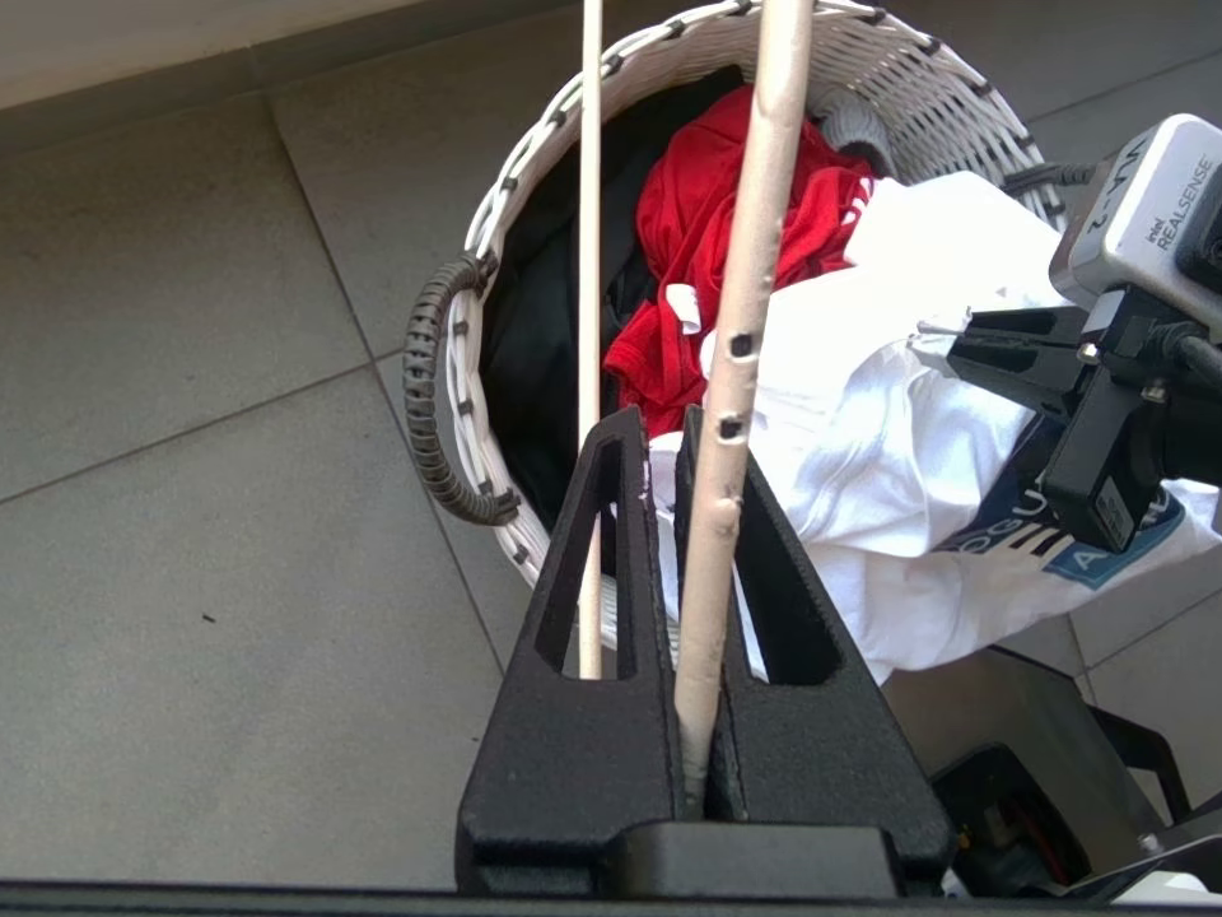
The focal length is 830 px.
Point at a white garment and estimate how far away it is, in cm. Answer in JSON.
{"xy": [884, 441], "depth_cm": 35.7}
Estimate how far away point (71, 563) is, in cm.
64.3
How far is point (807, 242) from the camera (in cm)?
42.6
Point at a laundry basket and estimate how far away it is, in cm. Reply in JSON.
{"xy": [957, 131], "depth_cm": 48.7}
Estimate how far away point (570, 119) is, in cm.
40.7
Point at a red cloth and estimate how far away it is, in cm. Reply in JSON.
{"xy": [685, 205], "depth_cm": 44.6}
